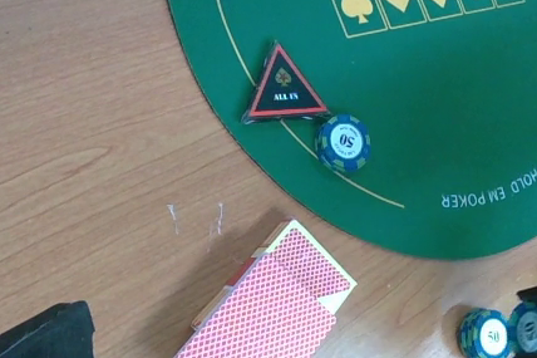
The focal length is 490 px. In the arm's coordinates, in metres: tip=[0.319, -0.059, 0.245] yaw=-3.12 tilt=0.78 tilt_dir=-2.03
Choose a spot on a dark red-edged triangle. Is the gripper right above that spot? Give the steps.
Dark red-edged triangle: at (284, 94)
Where the gripper would land: (160, 295)
Gap right in the picture ≈ 0.074 m
Gap up in the picture ≈ 0.138 m
Picture right, in the arm's axes = (cos(yaw), sin(yaw)) = (cos(-3.12), sin(-3.12)) = (-1.000, -0.022)
Picture up, in the arm's axes = (-sin(yaw), cos(yaw)) = (0.022, -1.000)
Move = gap right × picture right + gap up × picture up = 0.074 × (-1.000, -0.022) + 0.138 × (0.022, -1.000) = (-0.071, -0.140) m
New position = tip + move = (0.319, -0.059) + (-0.071, -0.140) = (0.248, -0.199) m
Length of the move = √((-0.071)² + (-0.140)²) = 0.157 m
Lined up (within 0.02 m)? 0.157 ≥ 0.02, so no
